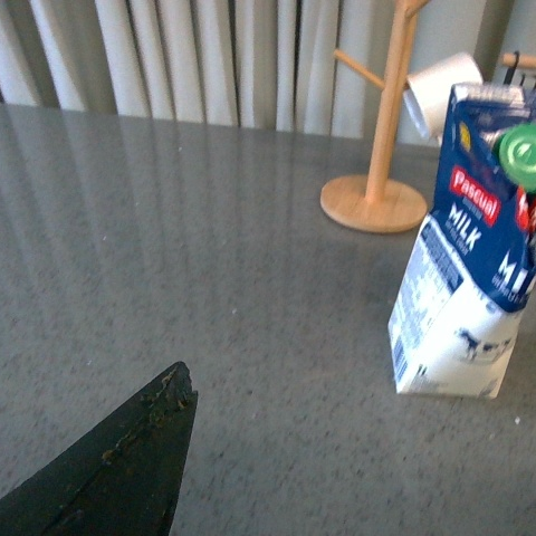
Sideways adjustment for the small white cup at (426, 99), in centimeters? A rough figure will do.
right by 8
how far ahead along the gripper direction is the small white cup at (426, 99)
(in centimeters) A rough figure will do.
38
Estimate the left/right move needed to align the gripper with the wooden stand at (373, 203). (in centimeters) A rough figure will do.
right by 4
